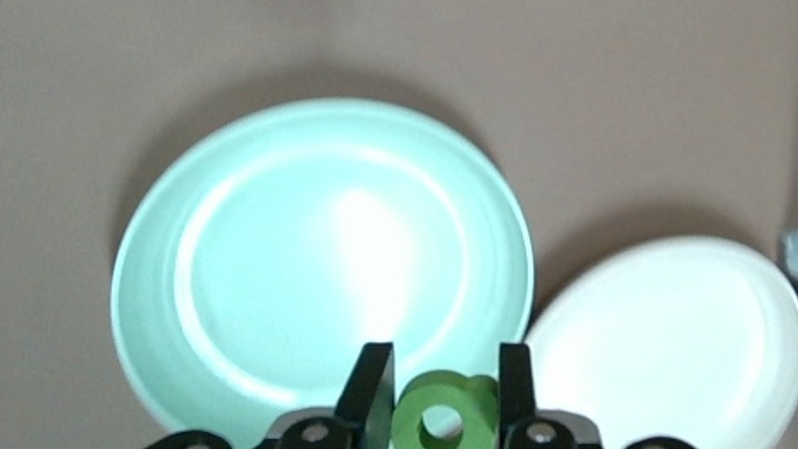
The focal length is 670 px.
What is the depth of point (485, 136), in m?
0.346
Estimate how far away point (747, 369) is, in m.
0.433
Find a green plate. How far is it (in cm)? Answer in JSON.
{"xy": [322, 227], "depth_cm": 33.1}
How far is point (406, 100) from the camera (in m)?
0.329
